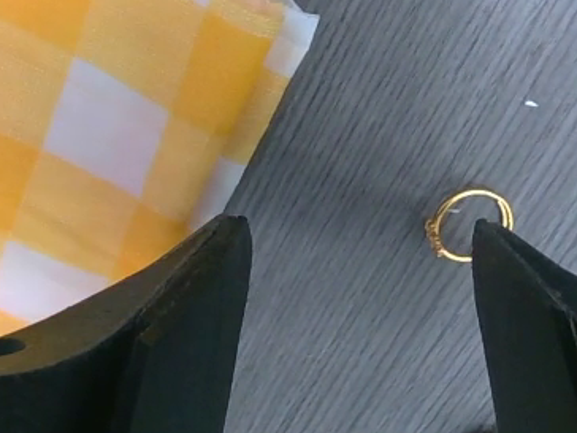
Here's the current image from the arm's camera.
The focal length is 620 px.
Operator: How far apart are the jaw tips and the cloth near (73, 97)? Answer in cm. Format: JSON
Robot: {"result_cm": 7.3}
